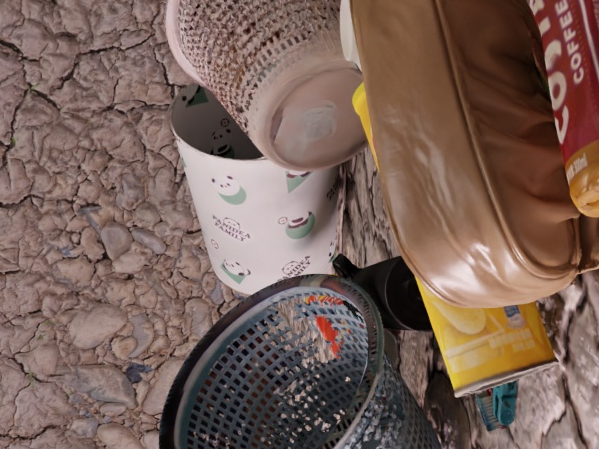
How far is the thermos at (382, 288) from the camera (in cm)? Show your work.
Edges: (341, 254), (412, 331)
Real span across the line of sight ≈ 9.9 cm
Span in pixels = √((412 - 341)² + (331 - 254)²) = 105 px
Focal length ≈ 920 px
Distance = focal length · real span / span in pixels = 920 · 9.9 / 105 = 86.7 cm
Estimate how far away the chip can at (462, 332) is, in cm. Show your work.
Edges: (364, 85), (474, 394)
Real span across the line of sight ≈ 21.4 cm
Span in pixels = √((474 - 364)² + (394 - 85)²) = 328 px
Distance = focal length · real span / span in pixels = 920 · 21.4 / 328 = 60.0 cm
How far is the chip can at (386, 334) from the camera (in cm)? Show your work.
Edges: (314, 274), (400, 371)
Real span across the line of sight ≈ 15.5 cm
Span in pixels = √((400 - 314)² + (371 - 274)²) = 130 px
Distance = focal length · real span / span in pixels = 920 · 15.5 / 130 = 109.7 cm
